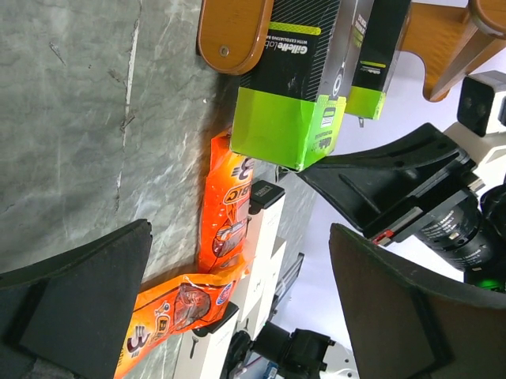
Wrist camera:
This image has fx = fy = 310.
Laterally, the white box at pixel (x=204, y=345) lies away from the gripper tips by 4.2 cm left.
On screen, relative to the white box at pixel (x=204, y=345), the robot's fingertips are higher.
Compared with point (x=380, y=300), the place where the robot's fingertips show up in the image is higher.
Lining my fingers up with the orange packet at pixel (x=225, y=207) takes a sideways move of 1.7 cm left.
